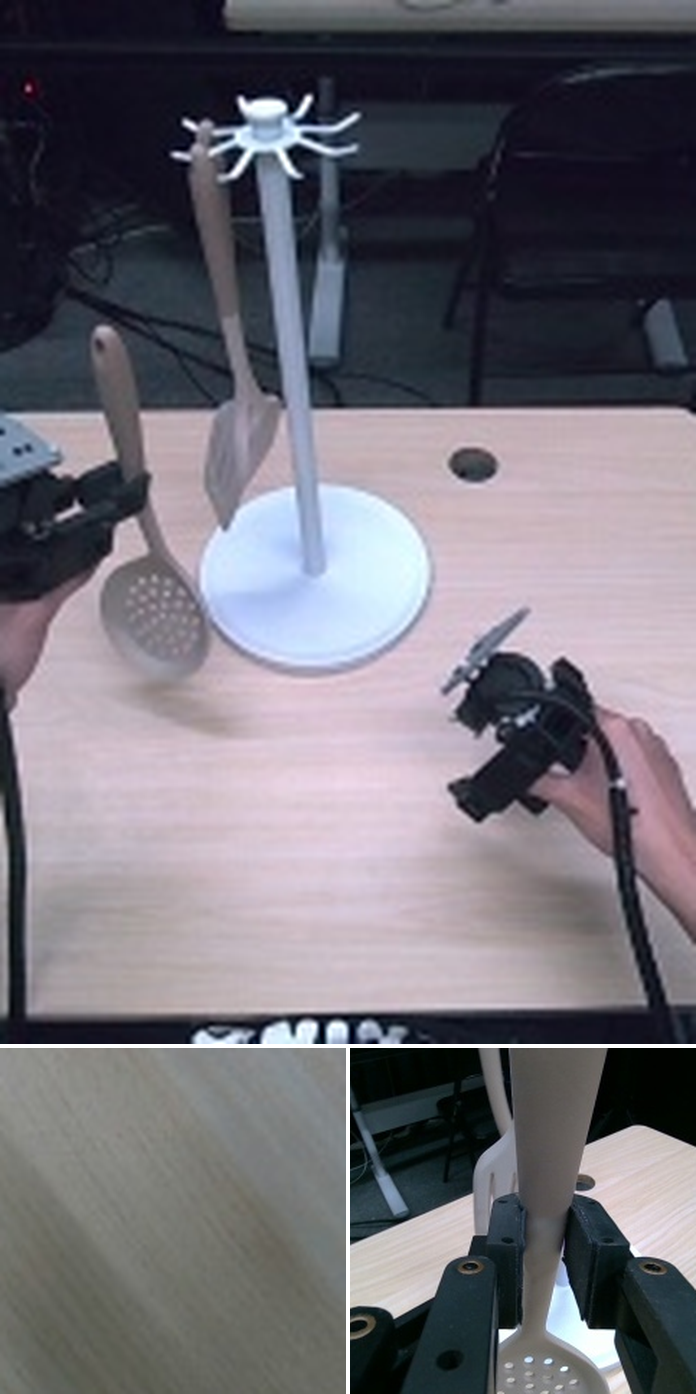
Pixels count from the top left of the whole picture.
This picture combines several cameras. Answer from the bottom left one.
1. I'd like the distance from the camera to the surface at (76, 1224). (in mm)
131 mm
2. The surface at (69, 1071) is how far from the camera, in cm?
12.9 cm
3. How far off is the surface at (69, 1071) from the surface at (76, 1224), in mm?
26 mm
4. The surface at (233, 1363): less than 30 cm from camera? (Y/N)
Y
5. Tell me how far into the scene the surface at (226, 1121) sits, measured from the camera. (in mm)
134 mm
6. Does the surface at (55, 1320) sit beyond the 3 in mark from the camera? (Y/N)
Y
